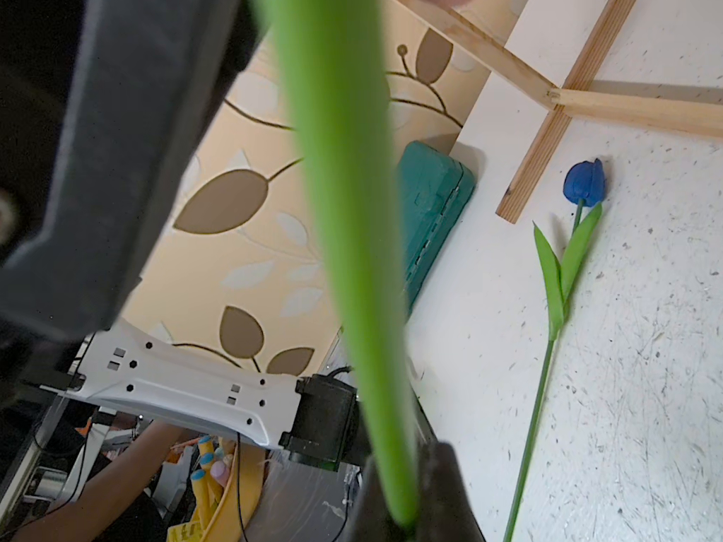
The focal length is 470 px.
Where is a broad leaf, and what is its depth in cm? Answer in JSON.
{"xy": [578, 246], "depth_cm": 42.4}
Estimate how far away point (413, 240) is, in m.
0.654
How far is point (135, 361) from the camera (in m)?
0.440
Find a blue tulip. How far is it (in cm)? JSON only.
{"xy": [583, 188], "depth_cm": 43.1}
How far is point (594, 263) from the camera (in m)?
0.421
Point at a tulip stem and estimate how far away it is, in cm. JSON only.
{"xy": [526, 458], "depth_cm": 40.3}
